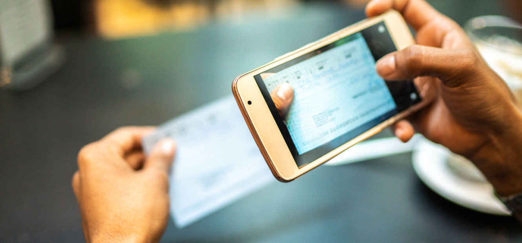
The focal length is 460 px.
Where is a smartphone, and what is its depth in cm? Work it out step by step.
Location: (327, 96)
Opposite edges: (256, 140), (414, 41)
Size in the image = √((414 − 256)² + (140 − 41)²) = 186 px
Real size ≈ 13.5 cm
Depth = focal length × real size ÷ size in the image = 460 × 13.5 ÷ 186 = 33.4 cm
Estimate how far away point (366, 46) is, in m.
0.354
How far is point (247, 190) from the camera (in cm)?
37.8
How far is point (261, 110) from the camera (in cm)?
30.9
